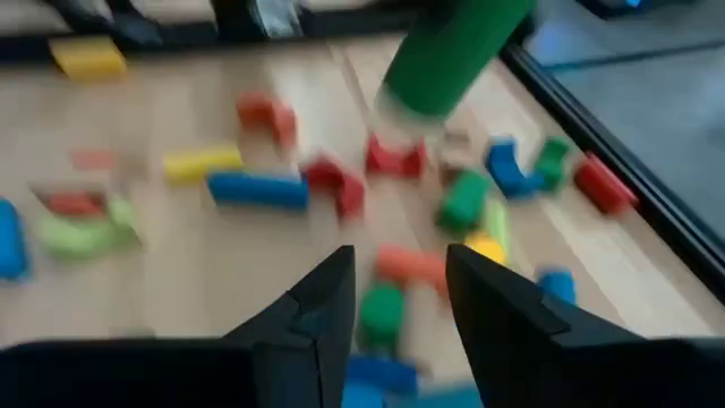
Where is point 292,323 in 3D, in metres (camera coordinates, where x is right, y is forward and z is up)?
(-0.012, 0.063, -0.020)

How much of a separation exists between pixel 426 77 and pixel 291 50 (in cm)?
44.0

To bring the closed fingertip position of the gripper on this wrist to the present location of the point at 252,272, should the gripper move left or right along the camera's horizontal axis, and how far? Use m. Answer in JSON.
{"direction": "left", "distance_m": 0.103}

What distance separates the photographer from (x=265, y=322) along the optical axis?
0.063m

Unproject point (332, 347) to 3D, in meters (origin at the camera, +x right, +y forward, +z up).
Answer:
(-0.006, 0.073, -0.028)

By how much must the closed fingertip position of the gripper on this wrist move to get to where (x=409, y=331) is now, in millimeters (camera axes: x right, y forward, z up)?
(25, 157, -74)

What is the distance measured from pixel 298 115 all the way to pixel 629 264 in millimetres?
378

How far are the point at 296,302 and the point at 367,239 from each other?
0.273 m

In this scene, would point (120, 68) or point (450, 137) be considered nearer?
point (450, 137)

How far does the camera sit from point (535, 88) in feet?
1.631

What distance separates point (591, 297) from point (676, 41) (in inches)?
119.13

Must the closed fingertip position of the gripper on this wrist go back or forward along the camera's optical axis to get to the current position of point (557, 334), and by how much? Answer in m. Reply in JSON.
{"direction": "back", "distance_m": 0.051}

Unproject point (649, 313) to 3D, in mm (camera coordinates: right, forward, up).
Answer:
(253, 319, -96)

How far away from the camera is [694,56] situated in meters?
2.315

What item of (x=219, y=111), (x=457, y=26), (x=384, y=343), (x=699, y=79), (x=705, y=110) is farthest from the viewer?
(x=699, y=79)

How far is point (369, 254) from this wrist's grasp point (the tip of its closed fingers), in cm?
22.6

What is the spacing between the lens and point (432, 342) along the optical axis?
26.6 cm

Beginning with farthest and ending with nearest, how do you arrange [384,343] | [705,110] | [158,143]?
[705,110] → [158,143] → [384,343]

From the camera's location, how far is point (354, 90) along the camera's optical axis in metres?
0.476

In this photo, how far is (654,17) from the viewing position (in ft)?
8.503

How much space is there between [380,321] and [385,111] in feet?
0.948

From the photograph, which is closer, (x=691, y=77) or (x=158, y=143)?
(x=158, y=143)

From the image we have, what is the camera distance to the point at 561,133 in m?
0.456

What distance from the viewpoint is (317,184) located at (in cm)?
37.3

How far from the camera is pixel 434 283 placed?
293 mm

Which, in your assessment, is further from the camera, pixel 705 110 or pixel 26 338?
pixel 705 110

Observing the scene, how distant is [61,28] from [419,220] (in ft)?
1.715
